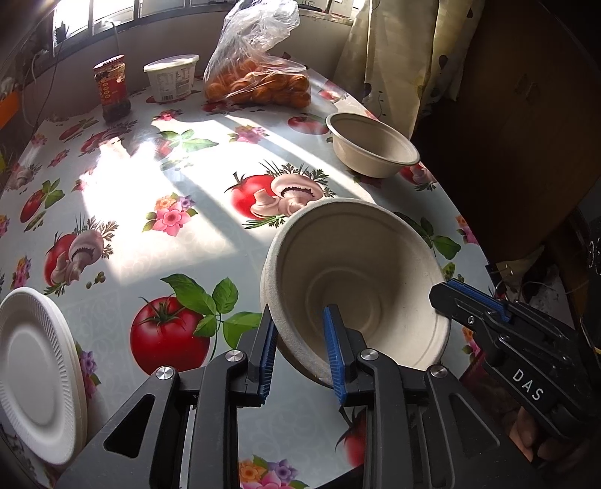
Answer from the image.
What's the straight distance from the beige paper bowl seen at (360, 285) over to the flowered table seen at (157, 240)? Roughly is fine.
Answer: 186mm.
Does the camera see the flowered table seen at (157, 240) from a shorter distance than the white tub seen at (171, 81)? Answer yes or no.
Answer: Yes.
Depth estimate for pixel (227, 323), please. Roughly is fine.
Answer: 165mm.
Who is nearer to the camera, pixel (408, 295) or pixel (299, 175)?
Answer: Pixel (408, 295).
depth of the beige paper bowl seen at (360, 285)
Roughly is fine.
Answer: 180mm.
